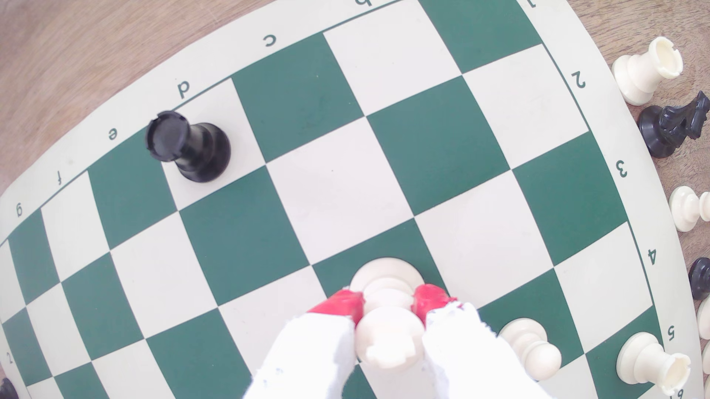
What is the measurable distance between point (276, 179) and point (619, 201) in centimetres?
12.4

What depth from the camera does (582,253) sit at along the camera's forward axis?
147mm

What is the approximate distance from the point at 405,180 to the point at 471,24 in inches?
2.52

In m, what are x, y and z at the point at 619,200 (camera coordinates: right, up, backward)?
(0.092, 0.003, -0.147)

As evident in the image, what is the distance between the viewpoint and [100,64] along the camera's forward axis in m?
0.158

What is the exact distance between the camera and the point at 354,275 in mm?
147

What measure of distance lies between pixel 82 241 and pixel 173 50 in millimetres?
88

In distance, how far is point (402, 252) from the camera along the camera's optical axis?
0.148 meters

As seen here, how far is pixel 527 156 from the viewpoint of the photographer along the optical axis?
14.9cm

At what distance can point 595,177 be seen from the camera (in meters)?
0.148

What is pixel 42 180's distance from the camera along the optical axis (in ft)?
0.508

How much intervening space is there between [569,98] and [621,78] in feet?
0.088

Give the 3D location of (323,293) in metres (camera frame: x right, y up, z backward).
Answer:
(-0.016, -0.028, -0.148)

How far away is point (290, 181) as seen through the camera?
5.94 inches

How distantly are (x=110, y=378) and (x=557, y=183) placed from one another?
0.634 feet

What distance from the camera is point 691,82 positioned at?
0.151 metres

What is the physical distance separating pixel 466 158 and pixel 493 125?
1.6 centimetres

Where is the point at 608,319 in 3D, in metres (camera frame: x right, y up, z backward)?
(0.088, -0.042, -0.145)
